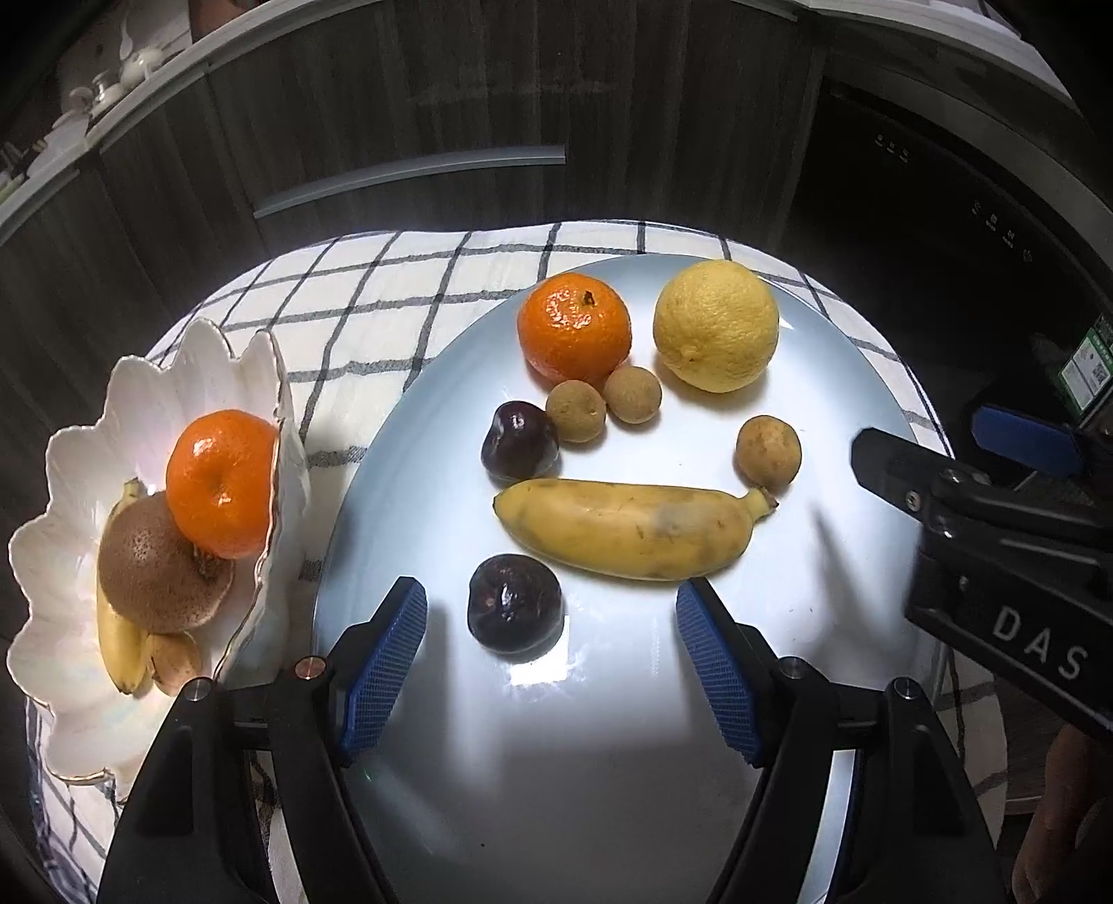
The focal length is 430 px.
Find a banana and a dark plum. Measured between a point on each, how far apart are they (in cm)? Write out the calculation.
Banana: pixel (639, 532), depth ≈ 12.2 cm
Dark plum: pixel (515, 607), depth ≈ 11.6 cm
Gap in the image plane ≈ 4.1 cm
Depth gap = 12.2 - 11.6 = 0.6 cm
Total distance = √(gap in the image plane² + depth gap²) = √(4.1² + 0.6²) = 4.1 cm
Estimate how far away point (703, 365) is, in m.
0.16
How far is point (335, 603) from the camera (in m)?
0.12
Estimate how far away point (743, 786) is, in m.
0.10
